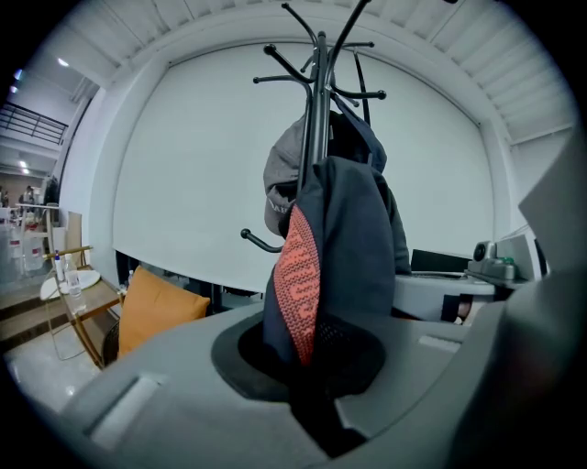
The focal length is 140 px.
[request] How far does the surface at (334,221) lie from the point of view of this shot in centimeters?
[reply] 10.2 cm.
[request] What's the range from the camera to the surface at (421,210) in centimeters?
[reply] I'd estimate 61.3 cm.
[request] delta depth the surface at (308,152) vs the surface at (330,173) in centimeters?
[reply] About 10.4 cm further away.
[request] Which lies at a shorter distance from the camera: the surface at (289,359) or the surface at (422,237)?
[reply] Pretty sure it's the surface at (289,359).
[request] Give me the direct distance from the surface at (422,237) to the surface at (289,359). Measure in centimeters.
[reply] About 92.1 cm, straight-line.
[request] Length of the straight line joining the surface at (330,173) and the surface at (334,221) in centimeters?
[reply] Around 4.0 cm, point to point.
